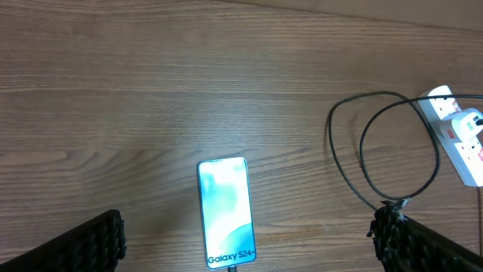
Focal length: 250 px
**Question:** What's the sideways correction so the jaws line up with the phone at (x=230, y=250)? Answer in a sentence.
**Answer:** The side offset from the fingertips to the phone works out to 1.7 cm to the left.

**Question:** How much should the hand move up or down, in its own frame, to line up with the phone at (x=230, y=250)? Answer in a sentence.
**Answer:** For the arm to point straight at the phone at (x=230, y=250), its up/down shift in the gripper's frame is 23.9 cm down.

